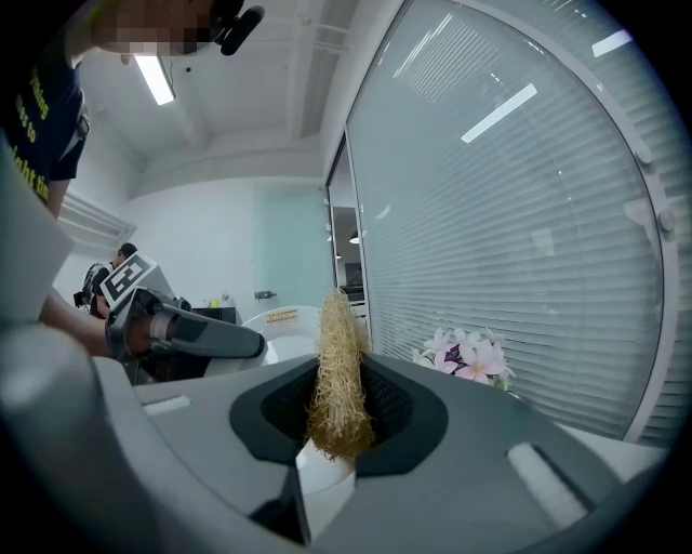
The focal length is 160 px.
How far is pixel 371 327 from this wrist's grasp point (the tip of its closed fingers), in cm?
94.1

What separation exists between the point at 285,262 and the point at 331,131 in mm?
1568

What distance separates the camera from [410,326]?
63.4cm

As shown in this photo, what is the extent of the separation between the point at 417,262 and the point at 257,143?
282.7cm

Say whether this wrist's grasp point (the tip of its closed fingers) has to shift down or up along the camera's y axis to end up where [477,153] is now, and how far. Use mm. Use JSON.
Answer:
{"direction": "up", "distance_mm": 365}

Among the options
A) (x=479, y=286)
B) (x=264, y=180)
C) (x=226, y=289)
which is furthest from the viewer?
(x=264, y=180)

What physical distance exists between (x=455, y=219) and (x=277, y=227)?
1812 mm

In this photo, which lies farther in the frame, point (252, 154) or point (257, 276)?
point (252, 154)

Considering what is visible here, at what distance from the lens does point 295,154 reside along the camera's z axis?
2.054 m

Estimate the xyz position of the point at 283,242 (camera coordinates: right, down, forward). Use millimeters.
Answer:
(-705, -347, 1796)

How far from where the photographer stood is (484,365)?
0.166 metres

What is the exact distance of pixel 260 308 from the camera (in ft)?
5.473

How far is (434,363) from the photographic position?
0.707ft

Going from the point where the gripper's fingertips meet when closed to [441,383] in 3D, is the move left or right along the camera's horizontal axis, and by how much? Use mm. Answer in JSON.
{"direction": "right", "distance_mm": 51}

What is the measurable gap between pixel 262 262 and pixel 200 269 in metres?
0.758

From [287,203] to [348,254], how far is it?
1.016 meters

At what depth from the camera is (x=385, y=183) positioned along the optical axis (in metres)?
0.727

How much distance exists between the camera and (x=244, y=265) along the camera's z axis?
1658mm

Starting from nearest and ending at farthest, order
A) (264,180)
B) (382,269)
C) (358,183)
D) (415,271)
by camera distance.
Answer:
(415,271), (382,269), (358,183), (264,180)

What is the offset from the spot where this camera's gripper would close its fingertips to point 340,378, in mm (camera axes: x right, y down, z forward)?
(4, 6, -24)

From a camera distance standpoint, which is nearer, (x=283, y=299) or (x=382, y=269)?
(x=382, y=269)

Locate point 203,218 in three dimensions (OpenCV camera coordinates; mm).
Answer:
(-1704, -665, 1552)

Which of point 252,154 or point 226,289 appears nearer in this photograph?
point 226,289

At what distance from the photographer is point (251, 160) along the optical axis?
1873 mm

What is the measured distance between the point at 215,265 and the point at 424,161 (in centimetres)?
208.0

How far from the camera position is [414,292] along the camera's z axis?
0.606 metres

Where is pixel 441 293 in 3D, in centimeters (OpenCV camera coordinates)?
(31.0, 6.7, 47.9)
